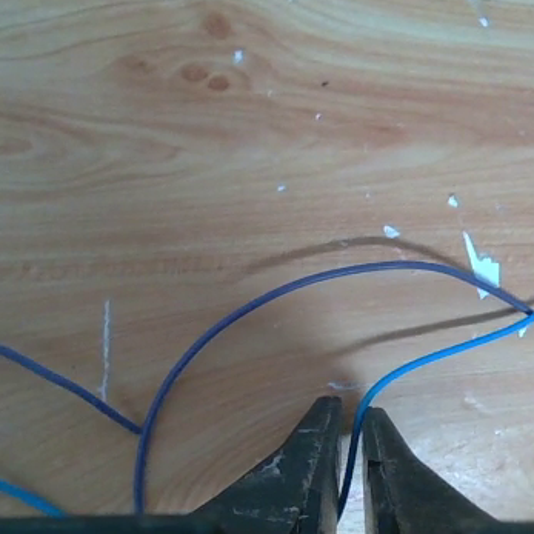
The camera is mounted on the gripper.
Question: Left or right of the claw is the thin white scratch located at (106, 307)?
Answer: Left

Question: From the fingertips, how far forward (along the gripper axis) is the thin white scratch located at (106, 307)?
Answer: 0.7 cm

